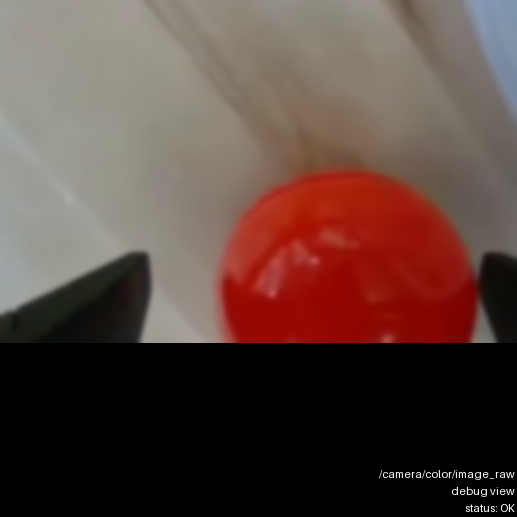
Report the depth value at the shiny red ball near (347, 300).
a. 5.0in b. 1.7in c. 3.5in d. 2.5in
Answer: c
